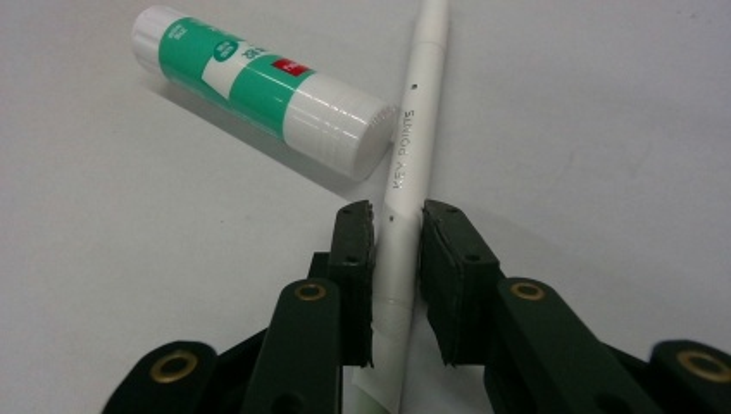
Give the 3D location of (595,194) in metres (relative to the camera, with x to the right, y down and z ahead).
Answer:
(0.073, -0.004, 0.117)

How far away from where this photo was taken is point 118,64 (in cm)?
15.7

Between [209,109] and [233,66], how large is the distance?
1.27 inches

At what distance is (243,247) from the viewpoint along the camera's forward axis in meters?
0.12

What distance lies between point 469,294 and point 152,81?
0.491ft

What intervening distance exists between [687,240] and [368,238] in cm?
9.9

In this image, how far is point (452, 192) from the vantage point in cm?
12.1

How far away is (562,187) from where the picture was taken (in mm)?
119

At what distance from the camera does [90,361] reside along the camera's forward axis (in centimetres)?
11.0

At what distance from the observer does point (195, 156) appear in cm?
13.5

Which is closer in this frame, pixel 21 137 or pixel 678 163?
pixel 678 163

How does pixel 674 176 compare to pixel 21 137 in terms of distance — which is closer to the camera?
pixel 674 176

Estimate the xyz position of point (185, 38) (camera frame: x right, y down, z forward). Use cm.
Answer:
(-6.0, -5.6, 12.4)

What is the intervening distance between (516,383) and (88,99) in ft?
0.59

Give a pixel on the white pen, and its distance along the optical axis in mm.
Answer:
[414,147], 99 mm

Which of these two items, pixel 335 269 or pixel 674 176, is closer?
pixel 335 269

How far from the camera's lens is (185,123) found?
0.464ft

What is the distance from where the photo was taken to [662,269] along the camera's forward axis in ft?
0.35
